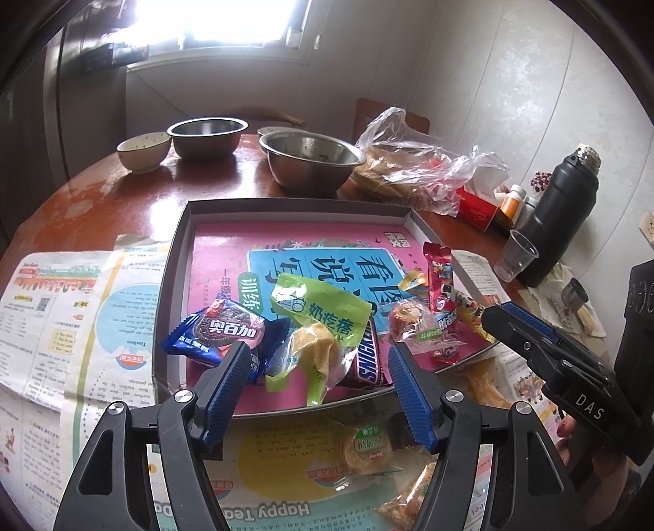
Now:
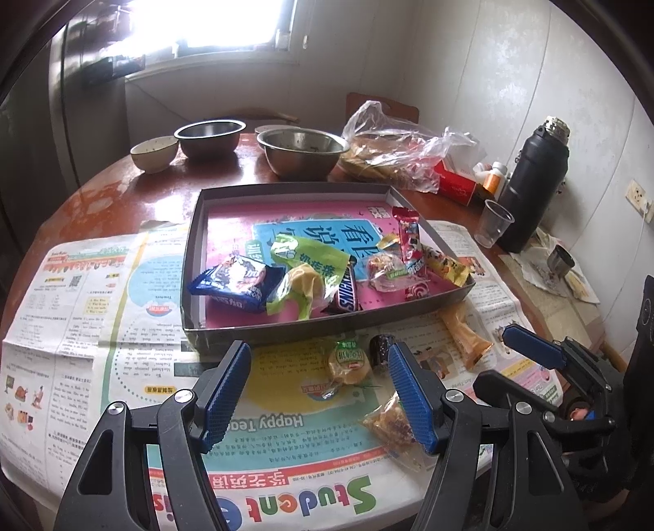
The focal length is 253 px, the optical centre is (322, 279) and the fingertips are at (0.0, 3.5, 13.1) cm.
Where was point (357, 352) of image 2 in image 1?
[378, 438]
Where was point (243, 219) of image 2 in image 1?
[237, 242]
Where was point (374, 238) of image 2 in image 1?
[394, 275]
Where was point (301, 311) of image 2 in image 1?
[311, 389]
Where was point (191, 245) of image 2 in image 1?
[170, 277]
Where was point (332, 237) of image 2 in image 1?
[346, 273]
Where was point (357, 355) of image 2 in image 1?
[379, 441]
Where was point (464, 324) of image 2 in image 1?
[492, 385]
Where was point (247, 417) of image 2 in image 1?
[243, 505]
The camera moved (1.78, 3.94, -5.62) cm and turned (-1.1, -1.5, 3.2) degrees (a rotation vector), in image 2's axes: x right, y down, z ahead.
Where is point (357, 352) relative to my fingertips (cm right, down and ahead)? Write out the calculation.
In image 1: (378, 438)
Lens distortion: too large to triangulate
Estimated depth ≈ 19.2 cm
Right of the camera ≈ 2.8 cm
Down from the camera ≈ 5.7 cm
From the fingertips = (right, down, depth) − fingertips = (2.8, 5.7, 19.2) − (0.0, 3.5, 13.1) = (2.8, 2.2, 6.1) cm
Is that point where the fingertips would close? no
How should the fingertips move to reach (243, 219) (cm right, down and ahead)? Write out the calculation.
In image 1: (237, 242)
Lens distortion: too large to triangulate
Estimated depth ≈ 31.3 cm
Right of the camera ≈ -10.3 cm
Down from the camera ≈ -7.9 cm
From the fingertips = (right, down, depth) − fingertips = (-10.3, -7.9, 31.3) − (0.0, 3.5, 13.1) = (-10.3, -11.4, 18.2) cm
Is that point where the fingertips would close? no
